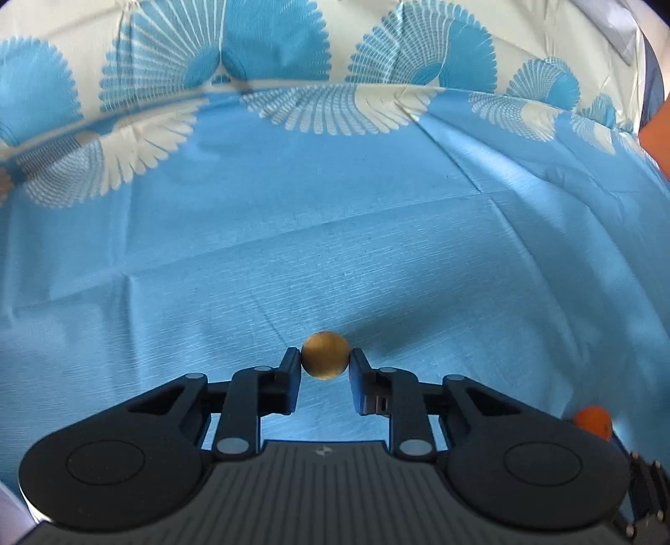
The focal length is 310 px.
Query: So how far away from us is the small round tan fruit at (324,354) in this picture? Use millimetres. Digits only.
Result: 137
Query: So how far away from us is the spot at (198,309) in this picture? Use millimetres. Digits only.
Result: 187
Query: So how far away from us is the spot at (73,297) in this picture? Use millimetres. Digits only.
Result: 179
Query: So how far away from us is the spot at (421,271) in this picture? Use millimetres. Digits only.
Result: 215
